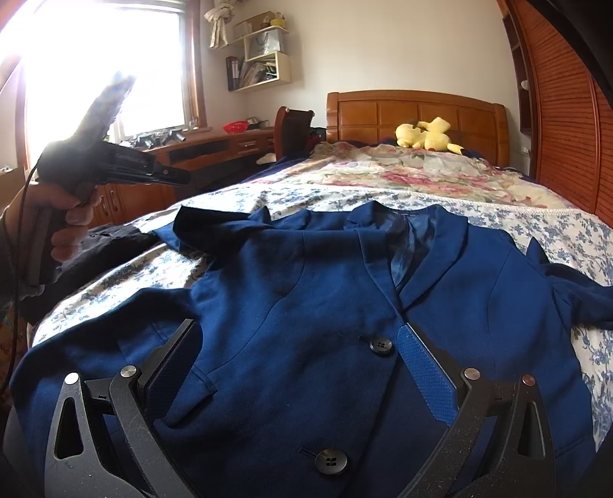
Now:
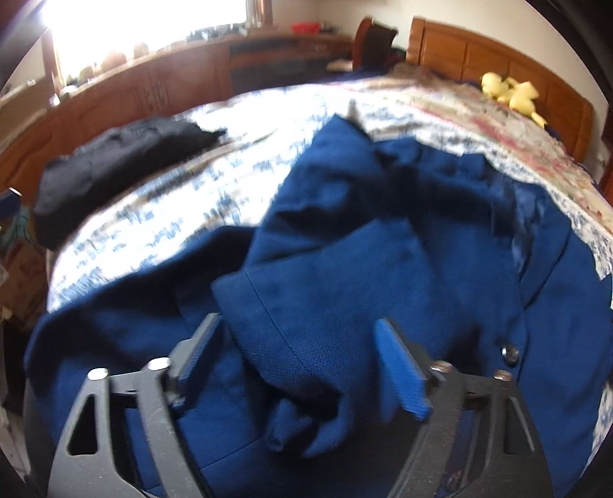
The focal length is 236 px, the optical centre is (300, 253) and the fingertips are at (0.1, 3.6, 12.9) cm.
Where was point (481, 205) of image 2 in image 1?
[352, 243]
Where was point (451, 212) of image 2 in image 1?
[320, 258]
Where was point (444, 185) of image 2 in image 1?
[310, 239]
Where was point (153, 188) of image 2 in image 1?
[107, 277]
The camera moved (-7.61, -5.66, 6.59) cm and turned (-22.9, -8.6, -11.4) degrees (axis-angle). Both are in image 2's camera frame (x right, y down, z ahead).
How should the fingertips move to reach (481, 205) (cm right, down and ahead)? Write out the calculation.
Match in image 1: (352, 243)
Lens distortion: too large to triangulate
Depth by eye ≈ 19.9 cm
Right of the camera ≈ 19.9 cm
Down from the camera ≈ -5.3 cm
Offset = (right, down, depth) - fingertips = (19.9, -5.3, 19.9) - (0.1, 3.6, 12.9) = (19.8, -8.9, 7.0) cm
Between the fingers? no
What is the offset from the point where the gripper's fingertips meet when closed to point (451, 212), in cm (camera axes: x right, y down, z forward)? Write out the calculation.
Match in image 1: (320, 258)
Lens distortion: too large to triangulate
Depth by eye ≈ 20.2 cm
Right of the camera ≈ 15.4 cm
Down from the camera ≈ -4.2 cm
Offset = (right, down, depth) - fingertips = (15.4, -4.2, 20.2) - (0.1, 3.6, 12.9) = (15.3, -7.8, 7.3) cm
Between the fingers? no
